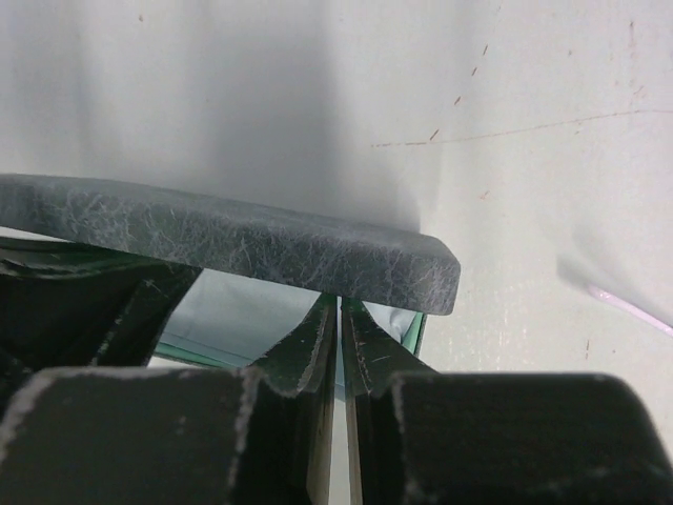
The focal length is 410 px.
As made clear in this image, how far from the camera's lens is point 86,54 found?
215mm

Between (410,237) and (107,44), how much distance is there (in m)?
0.188

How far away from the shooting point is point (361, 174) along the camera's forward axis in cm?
20.4

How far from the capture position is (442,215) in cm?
20.0

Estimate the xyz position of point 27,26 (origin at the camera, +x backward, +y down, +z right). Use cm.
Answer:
(-21.8, -12.2, -16.8)

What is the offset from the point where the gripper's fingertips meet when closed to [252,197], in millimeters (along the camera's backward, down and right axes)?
(-60, -46, -44)

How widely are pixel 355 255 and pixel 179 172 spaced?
13.5 centimetres

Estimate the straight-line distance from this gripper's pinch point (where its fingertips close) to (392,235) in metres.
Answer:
0.037

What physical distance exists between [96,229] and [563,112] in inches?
7.94

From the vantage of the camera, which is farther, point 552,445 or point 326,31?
point 326,31

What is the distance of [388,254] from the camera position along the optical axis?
121 mm

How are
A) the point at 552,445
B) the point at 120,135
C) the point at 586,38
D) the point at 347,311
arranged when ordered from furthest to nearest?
the point at 120,135 → the point at 586,38 → the point at 347,311 → the point at 552,445

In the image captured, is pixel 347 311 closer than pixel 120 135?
Yes

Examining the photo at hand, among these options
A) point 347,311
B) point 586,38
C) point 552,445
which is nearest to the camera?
point 552,445

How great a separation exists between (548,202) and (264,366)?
16.7 centimetres

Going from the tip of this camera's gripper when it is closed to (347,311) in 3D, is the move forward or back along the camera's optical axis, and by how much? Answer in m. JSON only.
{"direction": "back", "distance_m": 0.026}

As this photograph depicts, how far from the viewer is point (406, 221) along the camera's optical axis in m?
0.202

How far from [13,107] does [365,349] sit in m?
0.248

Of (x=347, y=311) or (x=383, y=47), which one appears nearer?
(x=347, y=311)

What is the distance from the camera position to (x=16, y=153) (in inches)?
8.79

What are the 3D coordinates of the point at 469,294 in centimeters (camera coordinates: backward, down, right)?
(-20.1, 1.9, 6.3)

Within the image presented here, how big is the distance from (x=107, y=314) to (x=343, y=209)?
112 millimetres

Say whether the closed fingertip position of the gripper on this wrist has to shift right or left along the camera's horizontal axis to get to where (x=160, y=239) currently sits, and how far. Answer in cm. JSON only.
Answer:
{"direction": "left", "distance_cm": 5.5}

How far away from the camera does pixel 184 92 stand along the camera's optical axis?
211 mm

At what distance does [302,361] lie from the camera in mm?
85

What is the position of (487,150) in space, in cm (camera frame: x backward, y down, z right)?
(-19.7, -5.0, 7.0)

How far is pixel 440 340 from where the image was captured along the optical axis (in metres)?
0.204
